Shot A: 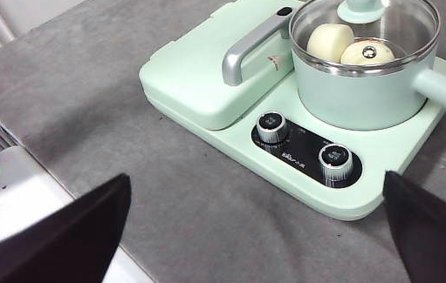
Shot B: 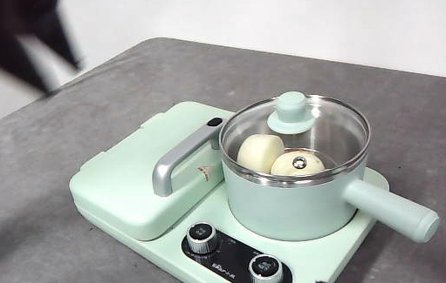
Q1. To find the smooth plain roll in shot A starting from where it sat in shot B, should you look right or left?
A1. right

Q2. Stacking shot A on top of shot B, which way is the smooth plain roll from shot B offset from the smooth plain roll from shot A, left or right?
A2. left

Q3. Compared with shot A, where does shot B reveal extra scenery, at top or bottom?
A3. top

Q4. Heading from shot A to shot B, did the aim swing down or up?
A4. up

